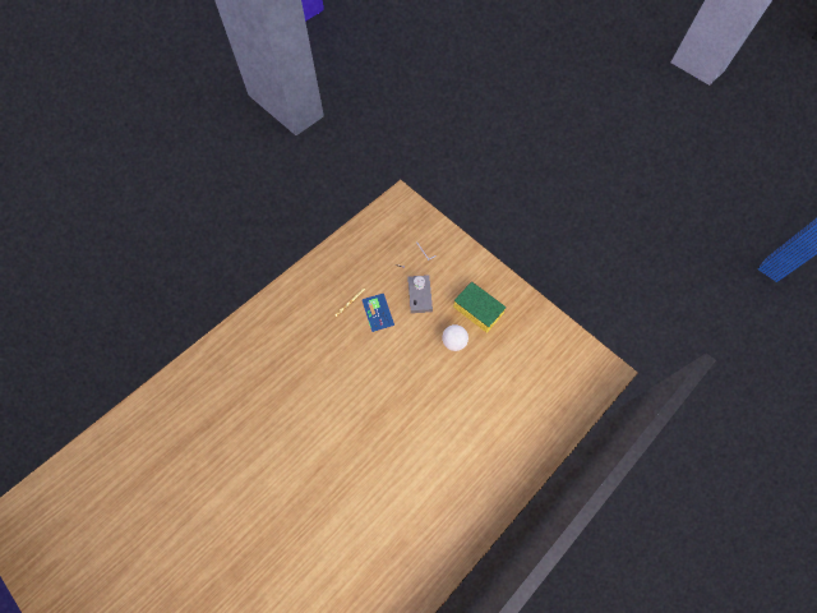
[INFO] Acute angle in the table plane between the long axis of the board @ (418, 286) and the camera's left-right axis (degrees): 86°
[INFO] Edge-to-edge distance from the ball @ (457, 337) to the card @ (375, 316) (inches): 5 in
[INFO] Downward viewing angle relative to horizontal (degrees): 65°
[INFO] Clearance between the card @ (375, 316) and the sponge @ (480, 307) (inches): 6 in
